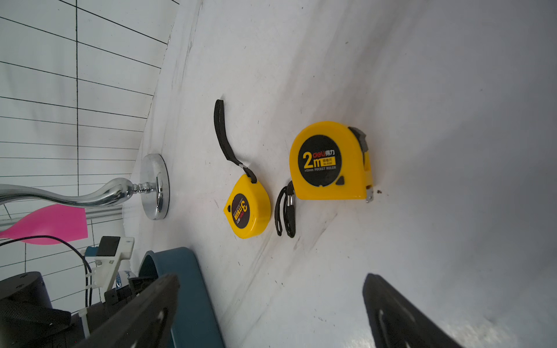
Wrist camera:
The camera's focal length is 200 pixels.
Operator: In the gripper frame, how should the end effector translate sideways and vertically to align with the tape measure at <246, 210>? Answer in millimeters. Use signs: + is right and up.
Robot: (-27, -33)
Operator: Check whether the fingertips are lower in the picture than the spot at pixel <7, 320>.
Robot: no
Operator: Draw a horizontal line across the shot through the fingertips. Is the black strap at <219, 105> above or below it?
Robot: above
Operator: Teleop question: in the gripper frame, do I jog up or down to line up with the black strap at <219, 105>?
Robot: up
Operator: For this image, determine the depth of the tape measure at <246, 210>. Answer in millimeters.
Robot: 201
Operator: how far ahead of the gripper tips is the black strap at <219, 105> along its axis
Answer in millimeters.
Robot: 212
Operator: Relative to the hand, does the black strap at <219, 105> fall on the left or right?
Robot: left
